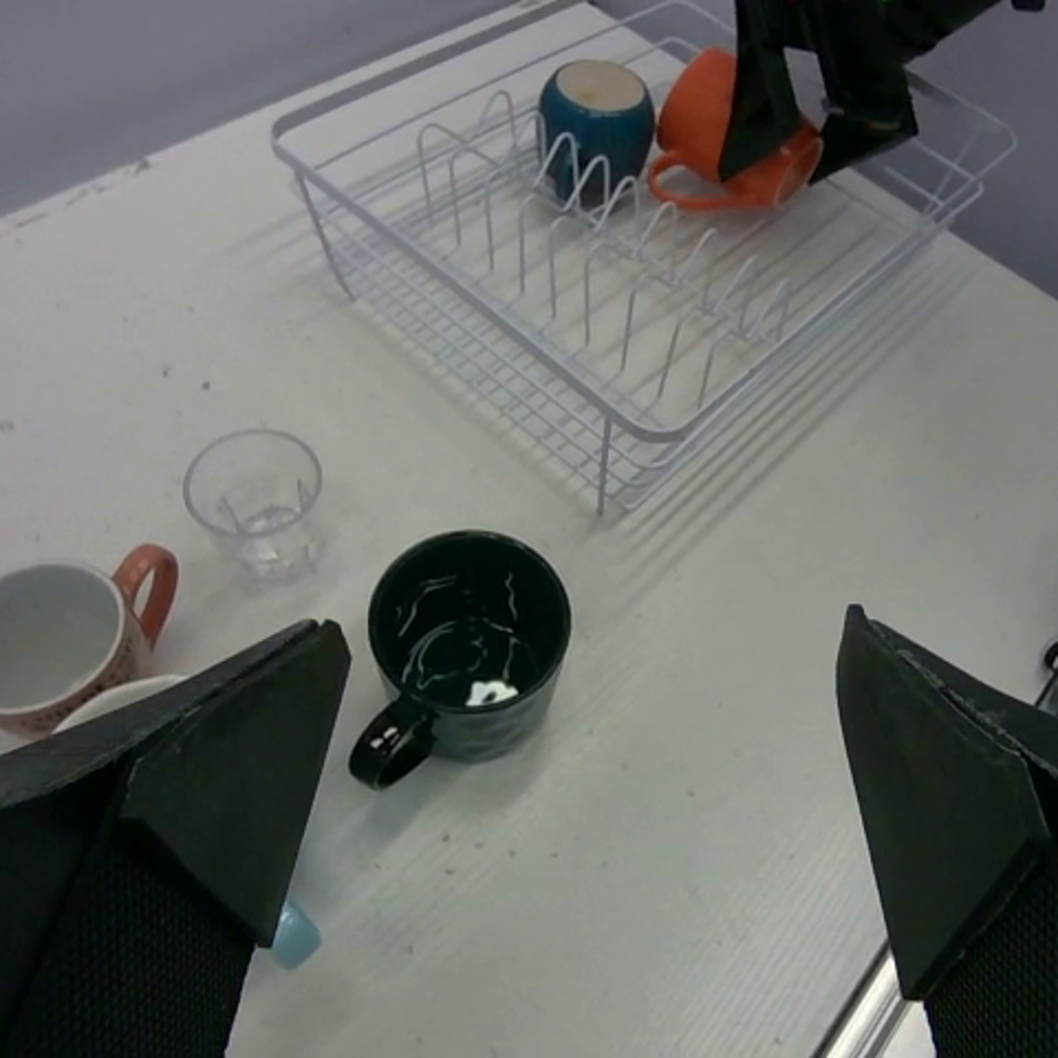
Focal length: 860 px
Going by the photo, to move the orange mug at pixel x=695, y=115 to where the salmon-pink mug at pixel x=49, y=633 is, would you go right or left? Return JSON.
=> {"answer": "left"}
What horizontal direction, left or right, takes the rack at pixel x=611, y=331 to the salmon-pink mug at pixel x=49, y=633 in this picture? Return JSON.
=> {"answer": "left"}
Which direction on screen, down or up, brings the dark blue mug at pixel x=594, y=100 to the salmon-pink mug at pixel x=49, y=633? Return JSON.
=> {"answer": "down"}
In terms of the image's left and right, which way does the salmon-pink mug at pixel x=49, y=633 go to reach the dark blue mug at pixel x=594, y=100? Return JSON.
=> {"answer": "right"}
